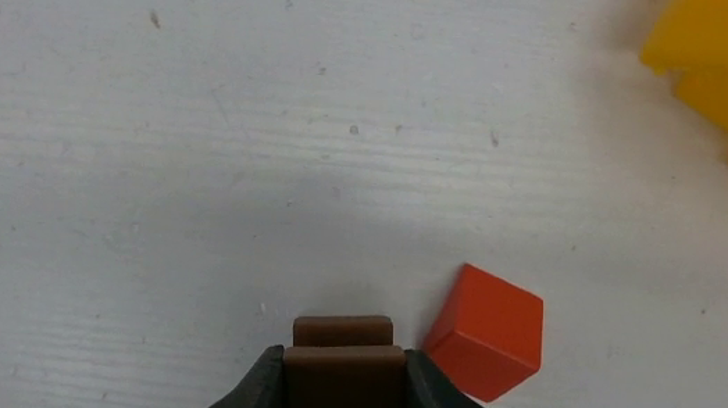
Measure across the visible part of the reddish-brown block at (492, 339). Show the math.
Physical size ≈ 3.3 cm
Edges: (440, 313), (539, 364)
Size in pixels = √((539 - 440)² + (364 - 313)²) = 111 px
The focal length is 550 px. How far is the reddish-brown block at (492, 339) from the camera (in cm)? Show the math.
Distance from the camera = focal length × physical size / size in pixels = 550 × 3.3 / 111 = 16.4 cm
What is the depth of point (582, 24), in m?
0.160
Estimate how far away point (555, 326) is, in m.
0.177
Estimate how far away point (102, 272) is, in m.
0.167
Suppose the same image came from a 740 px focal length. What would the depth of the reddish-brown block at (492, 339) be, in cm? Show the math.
Distance from the camera = focal length × physical size / size in pixels = 740 × 3.3 / 111 = 22.0 cm
